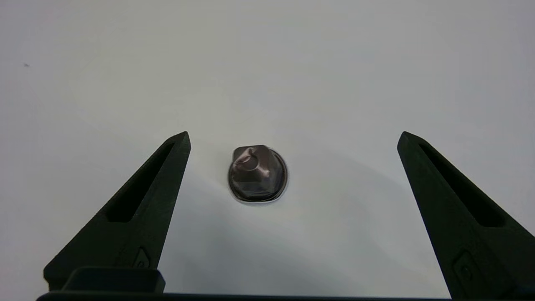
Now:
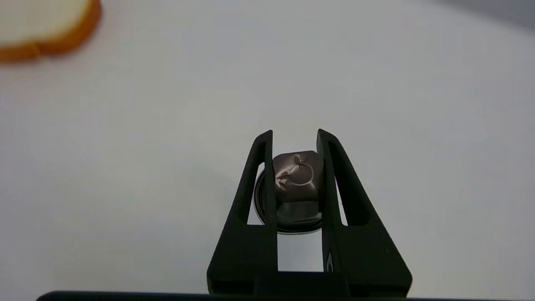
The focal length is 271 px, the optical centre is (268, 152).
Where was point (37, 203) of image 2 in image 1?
[81, 84]
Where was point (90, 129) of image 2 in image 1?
[115, 24]
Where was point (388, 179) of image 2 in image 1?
[394, 49]
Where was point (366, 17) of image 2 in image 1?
out of view
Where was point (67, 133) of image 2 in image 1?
[95, 28]
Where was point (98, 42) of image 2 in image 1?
out of view
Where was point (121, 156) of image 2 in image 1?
[146, 44]
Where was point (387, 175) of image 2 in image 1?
[394, 46]
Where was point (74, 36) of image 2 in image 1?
out of view
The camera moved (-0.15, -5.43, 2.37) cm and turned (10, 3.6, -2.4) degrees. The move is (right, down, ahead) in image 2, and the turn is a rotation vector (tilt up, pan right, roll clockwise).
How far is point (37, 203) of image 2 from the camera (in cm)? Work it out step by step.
Same point in image 1: (81, 84)
Lens distortion: small
Corrected for the turn = (81, 84) rotated by (-10, -3.6, 2.4) degrees = (63, 123)
Parallax in y = 123 - 203 = -80 px
Pixels from centre = 123 - 152 = -29 px
Depth = (focal length * move down - pixels from centre * move ahead) / parallax = (271 * (-5.43) - (-29) * 2.37) / (-80) = (-1471.53 - (-68.73)) / (-80) = -1402.8 / (-80) = 17.5 cm
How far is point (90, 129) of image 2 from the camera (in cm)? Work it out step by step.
Same point in image 1: (115, 24)
Lens distortion: small
Corrected for the turn = (115, 24) rotated by (-10, -3.6, 2.4) degrees = (107, 68)
Parallax in y = 68 - 129 = -61 px
Pixels from centre = 68 - 152 = -84 px
Depth = (focal length * move down - pixels from centre * move ahead) / parallax = (271 * (-5.43) - (-84) * 2.37) / (-61) = (-1471.53 - (-199.08)) / (-61) = -1272.45 / (-61) = 20.9 cm
